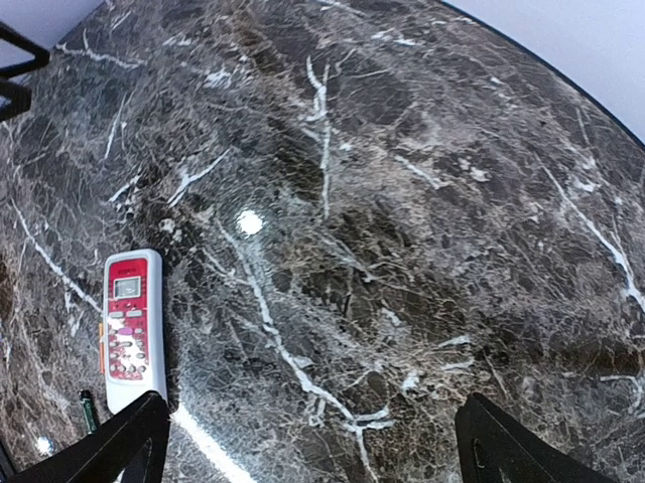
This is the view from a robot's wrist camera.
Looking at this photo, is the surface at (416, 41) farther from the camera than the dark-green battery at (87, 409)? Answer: yes
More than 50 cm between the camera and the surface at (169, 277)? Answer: no
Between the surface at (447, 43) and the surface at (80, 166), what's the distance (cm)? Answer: 40.8 cm
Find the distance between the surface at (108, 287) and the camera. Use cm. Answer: 24.7 cm
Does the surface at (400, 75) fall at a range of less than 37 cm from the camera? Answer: yes
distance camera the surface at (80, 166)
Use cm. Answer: 31.2 cm
